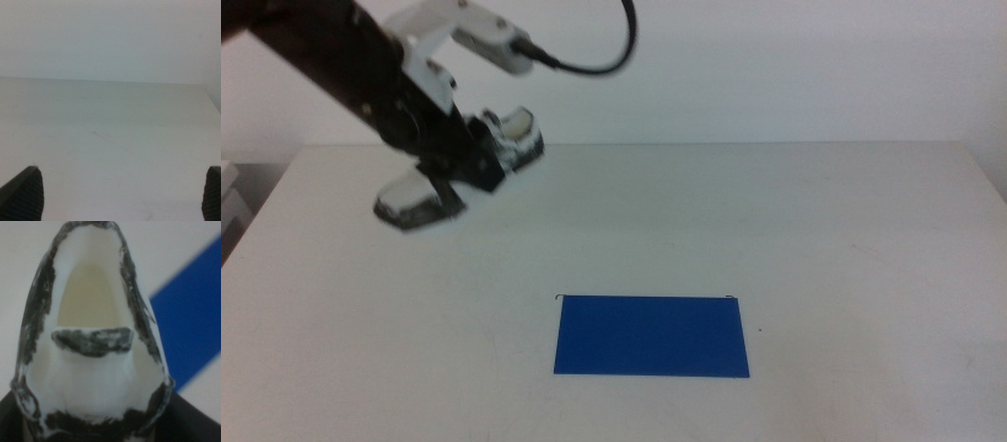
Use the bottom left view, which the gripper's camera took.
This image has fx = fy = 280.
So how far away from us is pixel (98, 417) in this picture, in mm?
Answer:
Around 91 millimetres.
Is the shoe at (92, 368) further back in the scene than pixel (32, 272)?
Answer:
Nope
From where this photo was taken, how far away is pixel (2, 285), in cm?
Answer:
The depth is 31.6 centimetres.
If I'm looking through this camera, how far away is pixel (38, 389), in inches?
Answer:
The depth is 3.7 inches.
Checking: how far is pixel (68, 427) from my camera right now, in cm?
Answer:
Roughly 8.9 centimetres from the viewpoint.
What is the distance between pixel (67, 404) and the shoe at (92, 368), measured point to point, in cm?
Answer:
Best guess: 1.4 centimetres.
